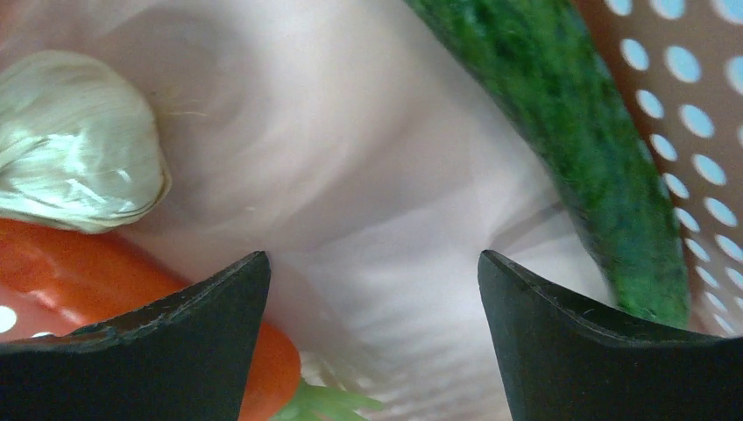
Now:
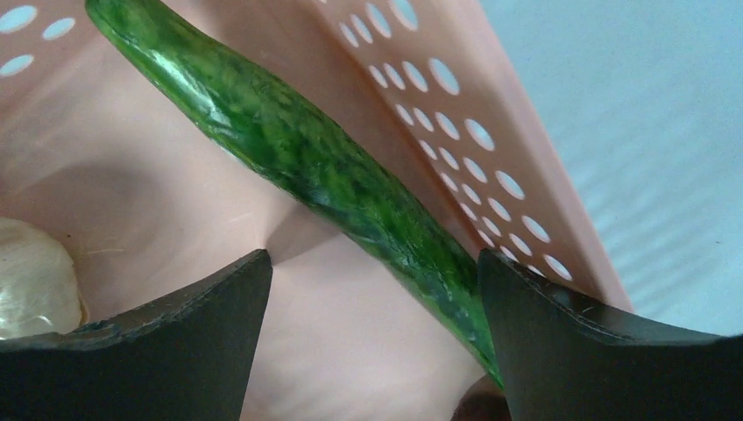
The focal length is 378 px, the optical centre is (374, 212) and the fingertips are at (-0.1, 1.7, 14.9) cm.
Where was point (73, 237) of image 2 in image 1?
[157, 94]
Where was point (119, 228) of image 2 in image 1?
[204, 91]
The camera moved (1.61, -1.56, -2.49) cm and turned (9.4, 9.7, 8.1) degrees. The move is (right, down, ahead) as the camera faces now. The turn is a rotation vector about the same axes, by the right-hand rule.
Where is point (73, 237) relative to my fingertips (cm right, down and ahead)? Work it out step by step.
Same point in image 1: (157, 94)
Lens distortion: small
Corrected for the turn = (157, 94) rotated by (-9.4, -9.7, -8.1) degrees = (59, 188)
Disparity in y = 188 − 237 = -49 px
Pixels from centre = 188 − 212 = -24 px
Depth = (focal length × move down − pixels from centre × move ahead) / disparity = (378 × (-1.56) − (-24) × (-2.49)) / (-49) = (-589.68 − 59.76) / (-49) = -649.44 / (-49) = 13.3 cm
Right of the camera ≈ -10.8 cm
Down from the camera ≈ 0.9 cm
Offset = (right, down, depth) − fingertips = (-10.8, 0.9, 13.3) − (-0.1, 1.7, 14.9) = (-10.7, -0.8, -1.6) cm
Would the fingertips close on that exact spot? no
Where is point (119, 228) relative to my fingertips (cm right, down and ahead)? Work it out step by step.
Same point in image 1: (204, 91)
Lens distortion: small
Corrected for the turn = (204, 91) rotated by (-9.4, -9.7, -8.1) degrees = (115, 179)
Disparity in y = 179 − 228 = -49 px
Pixels from centre = 179 − 212 = -33 px
Depth = (focal length × move down − pixels from centre × move ahead) / disparity = (378 × (-1.56) − (-33) × (-2.49)) / (-49) = (-589.68 − 82.17) / (-49) = -671.85 / (-49) = 13.7 cm
Right of the camera ≈ -9.4 cm
Down from the camera ≈ 0.6 cm
Offset = (right, down, depth) − fingertips = (-9.4, 0.6, 13.7) − (-0.1, 1.7, 14.9) = (-9.3, -1.1, -1.2) cm
Would the fingertips close on that exact spot? no
